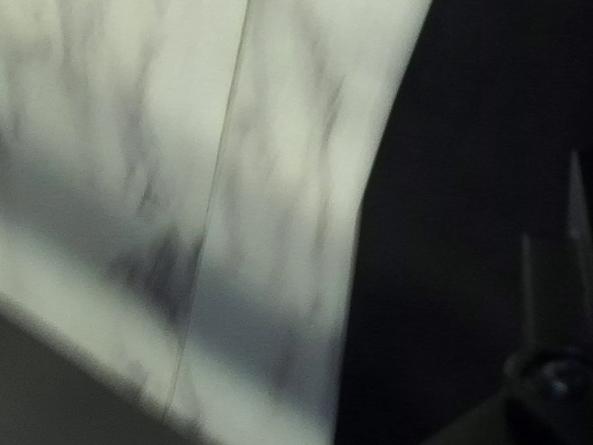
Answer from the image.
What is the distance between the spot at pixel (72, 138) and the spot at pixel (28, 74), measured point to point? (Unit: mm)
34 mm
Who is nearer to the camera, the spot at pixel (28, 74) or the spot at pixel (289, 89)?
the spot at pixel (289, 89)
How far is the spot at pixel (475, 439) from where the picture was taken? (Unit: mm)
104 mm
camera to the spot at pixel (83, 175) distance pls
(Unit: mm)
499 mm
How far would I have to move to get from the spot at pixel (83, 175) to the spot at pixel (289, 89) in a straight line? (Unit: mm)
151 mm
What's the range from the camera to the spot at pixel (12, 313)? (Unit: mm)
652 mm
